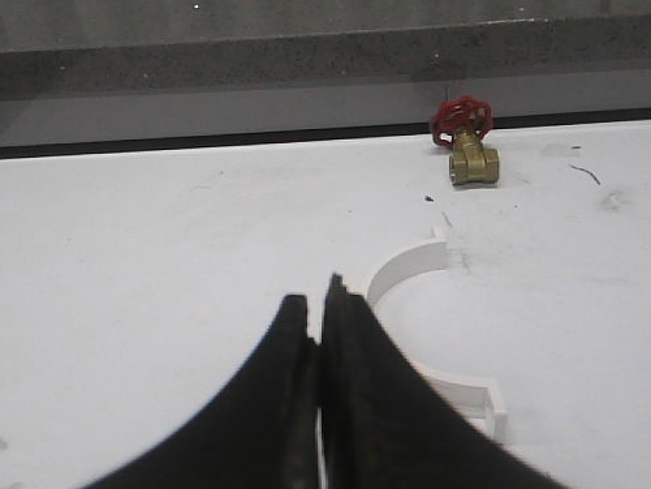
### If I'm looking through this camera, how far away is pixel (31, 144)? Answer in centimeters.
Approximately 57cm

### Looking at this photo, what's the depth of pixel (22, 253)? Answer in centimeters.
Approximately 44cm

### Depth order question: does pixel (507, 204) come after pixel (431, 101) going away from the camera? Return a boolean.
False

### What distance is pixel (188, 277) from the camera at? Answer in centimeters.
Approximately 41cm

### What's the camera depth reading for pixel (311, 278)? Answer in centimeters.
Approximately 40cm

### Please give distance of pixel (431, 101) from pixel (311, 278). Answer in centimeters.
Approximately 23cm

